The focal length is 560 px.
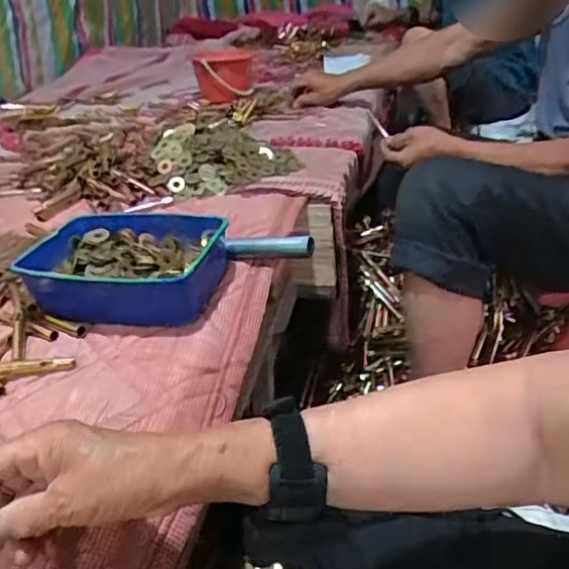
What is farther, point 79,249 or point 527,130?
point 527,130

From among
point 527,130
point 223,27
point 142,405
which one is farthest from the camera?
point 223,27

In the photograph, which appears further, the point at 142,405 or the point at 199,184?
the point at 199,184

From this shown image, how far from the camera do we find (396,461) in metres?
0.352

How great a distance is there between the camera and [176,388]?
0.496m

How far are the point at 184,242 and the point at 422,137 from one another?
22.14 inches

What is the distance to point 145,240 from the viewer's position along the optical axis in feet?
2.218

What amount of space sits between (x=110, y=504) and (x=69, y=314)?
0.318 metres

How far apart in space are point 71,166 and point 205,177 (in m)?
0.245

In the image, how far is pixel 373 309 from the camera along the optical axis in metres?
1.132

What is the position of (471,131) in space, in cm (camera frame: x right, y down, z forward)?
(67.9, -55.3, 204.7)

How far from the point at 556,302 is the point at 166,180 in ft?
2.334

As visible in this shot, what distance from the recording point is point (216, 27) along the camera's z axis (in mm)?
2359

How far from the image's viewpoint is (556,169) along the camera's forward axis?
34.03 inches

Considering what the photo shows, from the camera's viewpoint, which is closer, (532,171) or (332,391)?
(532,171)

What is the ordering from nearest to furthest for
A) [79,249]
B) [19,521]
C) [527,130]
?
[19,521] → [79,249] → [527,130]

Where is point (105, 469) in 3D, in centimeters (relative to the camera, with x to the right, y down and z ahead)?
(-10.6, 10.9, 32.8)

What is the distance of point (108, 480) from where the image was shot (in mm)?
325

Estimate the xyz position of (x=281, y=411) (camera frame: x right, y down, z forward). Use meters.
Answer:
(-0.002, 0.084, 0.370)

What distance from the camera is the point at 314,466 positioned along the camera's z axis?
34.8 centimetres

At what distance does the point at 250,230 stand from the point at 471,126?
1.549m

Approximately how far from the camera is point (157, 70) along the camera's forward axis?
197.5 cm

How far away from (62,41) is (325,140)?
1135 millimetres
